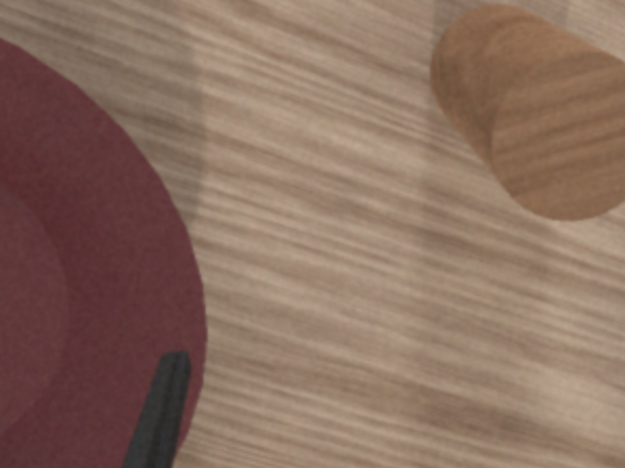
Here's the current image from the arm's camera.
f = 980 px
* **further back: the cylinder at (x=546, y=112) or the spot at pixel (x=225, y=288):** The spot at pixel (x=225, y=288)
* **nearest to cam (the spot at pixel (x=141, y=55)|the spot at pixel (x=611, y=347)):** The spot at pixel (x=141, y=55)
* **sensor-to-spot at pixel (x=221, y=303) distance:** 10.3 in
* **spatial distance the spot at pixel (x=611, y=347) to the cylinder at (x=546, y=112):** 4.5 in
* **depth of the spot at pixel (x=475, y=435):** 11.1 in
* **the spot at pixel (x=491, y=275) distance to camera:** 10.4 in
* **Distance (the spot at pixel (x=475, y=435), the spot at pixel (x=225, y=288)):** 3.3 in
